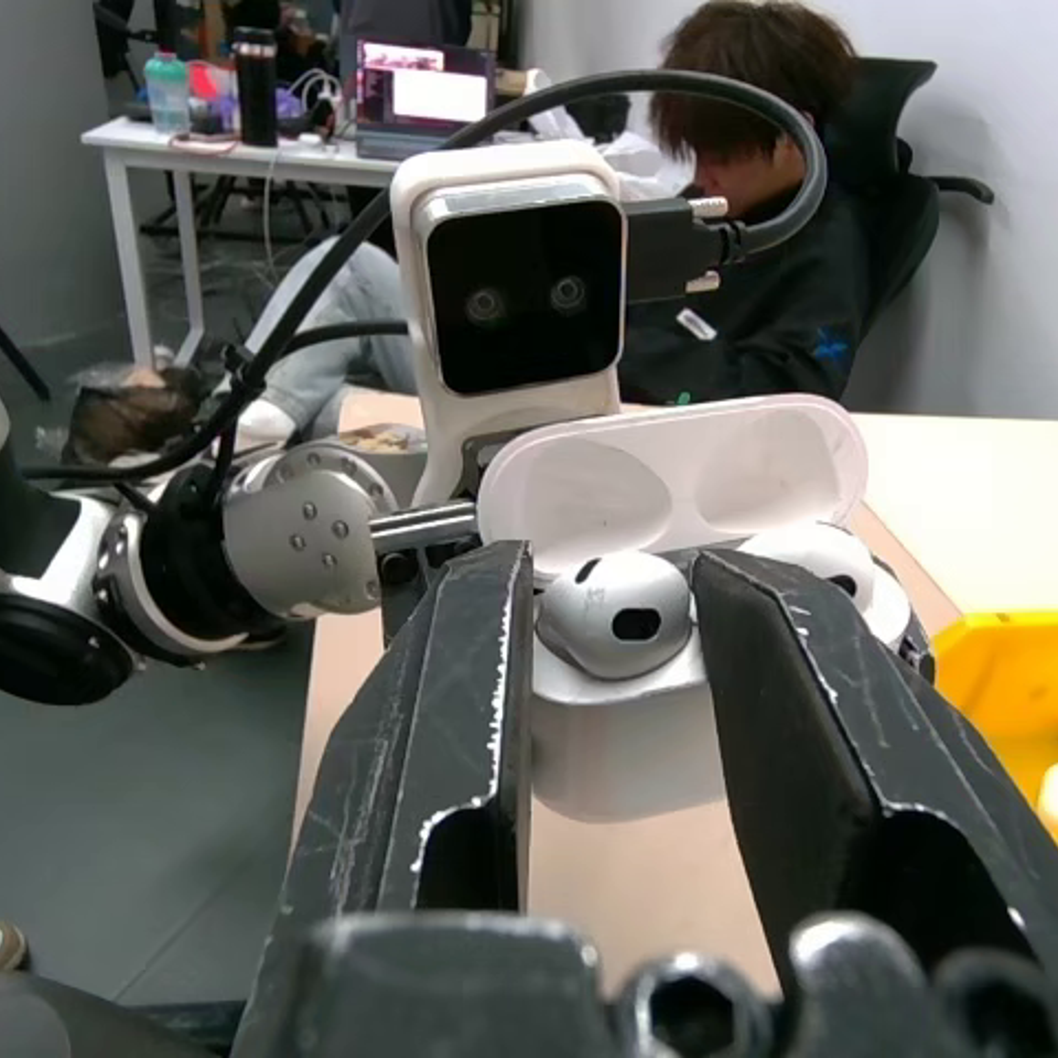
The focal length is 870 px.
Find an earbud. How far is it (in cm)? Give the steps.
Location: (616, 616)
Endpoints: (614, 554), (614, 677)
Apparent size = 677 − 554 = 123 px
Physical size ≈ 1.6 cm
Distance = focal length × physical size / apparent size = 870 × 1.6 / 123 = 11.3 cm
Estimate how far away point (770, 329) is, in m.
0.990
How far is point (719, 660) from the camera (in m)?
0.088
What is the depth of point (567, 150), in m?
0.177
